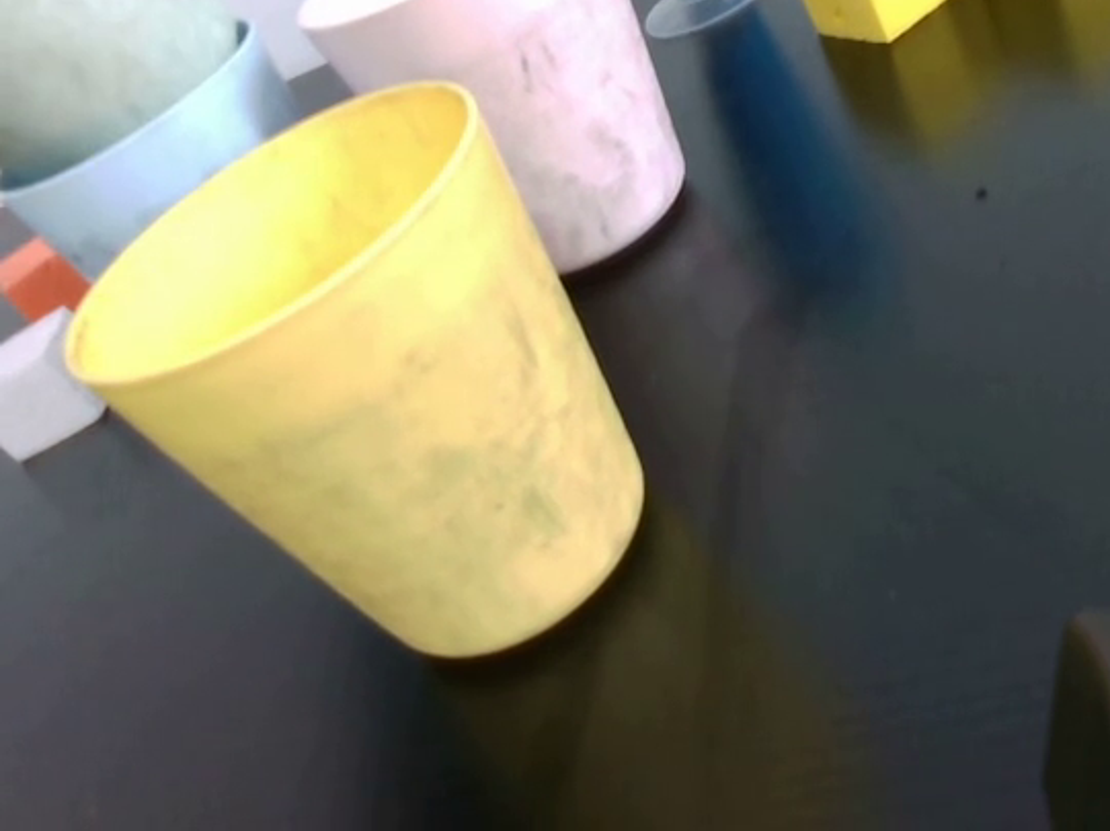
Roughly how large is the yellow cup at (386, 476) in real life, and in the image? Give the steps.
Physical size ≈ 10.5 cm
Endpoints: (238, 162), (471, 655)
Apparent size = √((471 − 238)² + (655 − 162)²) = 545 px
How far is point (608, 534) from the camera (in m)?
0.23
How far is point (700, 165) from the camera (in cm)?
35.0
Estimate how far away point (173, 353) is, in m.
0.23
